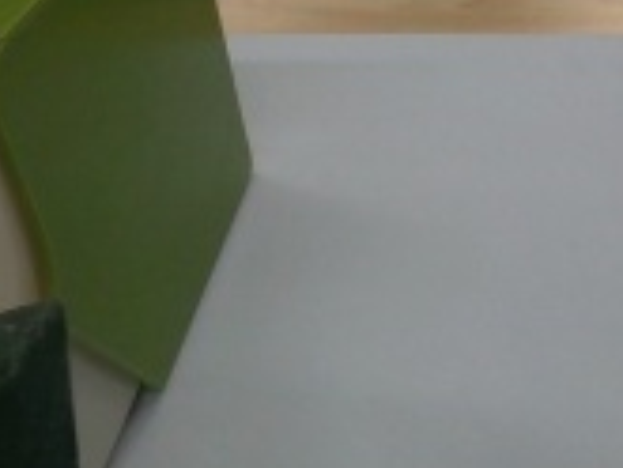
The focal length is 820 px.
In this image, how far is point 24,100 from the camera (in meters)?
0.183

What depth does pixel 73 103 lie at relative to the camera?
0.668ft

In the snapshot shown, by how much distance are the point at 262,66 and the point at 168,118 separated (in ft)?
0.521

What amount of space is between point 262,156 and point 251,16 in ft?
0.540

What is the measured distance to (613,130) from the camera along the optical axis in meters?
0.334

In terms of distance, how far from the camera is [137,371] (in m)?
0.242

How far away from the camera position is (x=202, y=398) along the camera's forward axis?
0.850 feet

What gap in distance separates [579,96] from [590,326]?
0.132m

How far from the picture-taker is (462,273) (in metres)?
0.285

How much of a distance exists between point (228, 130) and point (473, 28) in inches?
7.50

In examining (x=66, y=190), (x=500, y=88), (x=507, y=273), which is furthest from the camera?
(x=500, y=88)

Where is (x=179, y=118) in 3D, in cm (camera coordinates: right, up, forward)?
(-4.3, 3.7, 26.7)

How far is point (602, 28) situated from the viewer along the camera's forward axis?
430mm

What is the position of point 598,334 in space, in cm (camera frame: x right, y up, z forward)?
(9.0, -3.2, 25.7)

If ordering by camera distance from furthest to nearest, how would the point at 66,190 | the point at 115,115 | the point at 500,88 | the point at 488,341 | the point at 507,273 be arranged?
1. the point at 500,88
2. the point at 507,273
3. the point at 488,341
4. the point at 115,115
5. the point at 66,190

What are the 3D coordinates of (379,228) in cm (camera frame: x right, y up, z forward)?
(2.5, 0.2, 30.8)

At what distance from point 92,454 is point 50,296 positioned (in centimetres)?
6.1

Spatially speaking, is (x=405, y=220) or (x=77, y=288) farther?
(x=405, y=220)

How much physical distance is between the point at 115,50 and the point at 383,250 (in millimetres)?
122

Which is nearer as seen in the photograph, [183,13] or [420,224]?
[183,13]

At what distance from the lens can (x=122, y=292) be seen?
0.231 metres

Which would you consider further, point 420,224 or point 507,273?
point 420,224

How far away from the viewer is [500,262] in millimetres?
287
